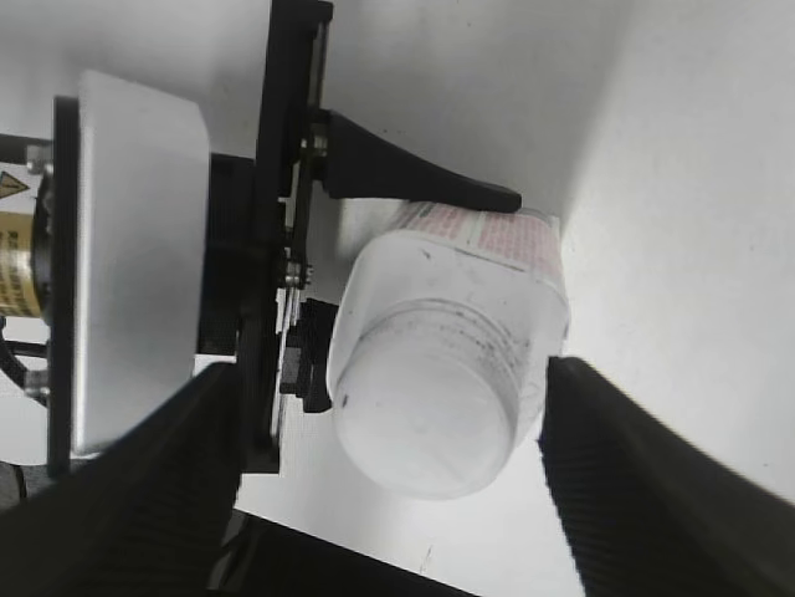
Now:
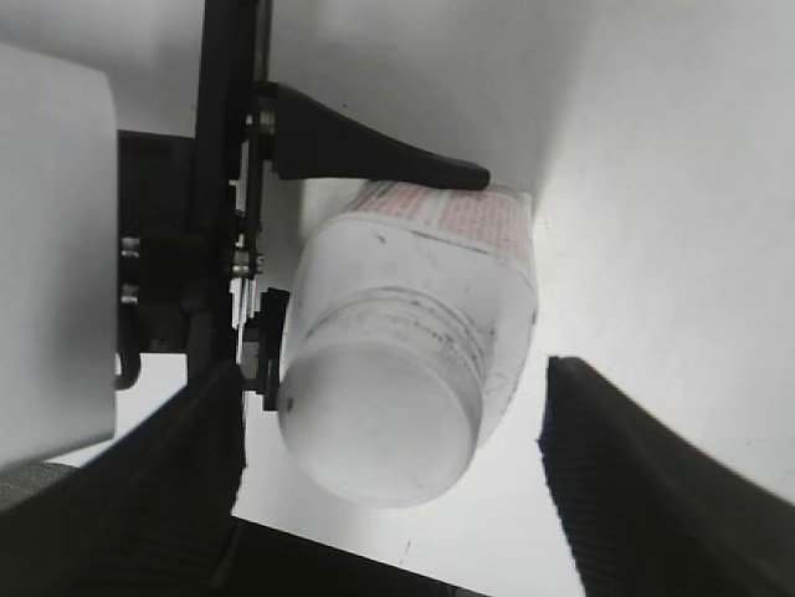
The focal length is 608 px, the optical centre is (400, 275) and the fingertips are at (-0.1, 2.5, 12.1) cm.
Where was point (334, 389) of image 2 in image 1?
[385, 389]
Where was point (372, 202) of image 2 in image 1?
[416, 221]
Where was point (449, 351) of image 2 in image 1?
[490, 358]
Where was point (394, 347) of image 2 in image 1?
[442, 352]
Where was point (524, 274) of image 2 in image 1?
[557, 290]
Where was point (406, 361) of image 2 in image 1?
[453, 365]
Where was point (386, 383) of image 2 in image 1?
[433, 384]
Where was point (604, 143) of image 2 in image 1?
[629, 169]
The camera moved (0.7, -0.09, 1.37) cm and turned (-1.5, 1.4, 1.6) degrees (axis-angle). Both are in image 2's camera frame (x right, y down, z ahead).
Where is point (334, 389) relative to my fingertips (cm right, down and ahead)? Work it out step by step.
Same point in image 1: (385, 389)
Lens distortion: small
Without the rotation = (385, 389) rotated by (1.5, -1.4, -1.6) degrees = (373, 373)
Shift in x = 373 - 334 = 39 px
Pixels from centre = 373 - 400 = -27 px
Depth = (focal length * move right - pixels from centre * move ahead) / shift = (608 * 0.7 - (-27) * 1.37) / 39 = (425.6 - (-36.99)) / 39 = 462.59 / 39 = 11.9 cm
Right of the camera = (x - centre x) * depth / focal length = (334 - 400) * 11.9 / 608 = -1.3 cm
Down from the camera = (y - centre y) * depth / focal length = (389 - 275) * 11.9 / 608 = 2.2 cm
From the fingertips = (right, down, depth) - fingertips = (-1.3, 2.2, 11.9) - (-0.1, 2.5, 12.1) = (-1.2, -0.3, -0.2) cm
Between the fingers? yes
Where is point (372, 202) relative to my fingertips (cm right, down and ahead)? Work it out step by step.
Same point in image 1: (416, 221)
Lens distortion: small
Without the rotation = (416, 221) rotated by (1.5, -1.4, -1.6) degrees = (399, 205)
Shift in x = 399 - 372 = 27 px
Pixels from centre = 399 - 400 = -1 px
Depth = (focal length * move right - pixels from centre * move ahead) / shift = (608 * 0.7 - (-1) * 1.37) / 27 = (425.6 - (-1.37)) / 27 = 426.97 / 27 = 15.8 cm
Right of the camera = (x - centre x) * depth / focal length = (372 - 400) * 15.8 / 608 = -0.7 cm
Down from the camera = (y - centre y) * depth / focal length = (202 - 275) * 15.8 / 608 = -1.9 cm
From the fingertips = (right, down, depth) - fingertips = (-0.7, -1.9, 15.8) - (-0.1, 2.5, 12.1) = (-0.6, -4.4, 3.7) cm
Between the fingers? no
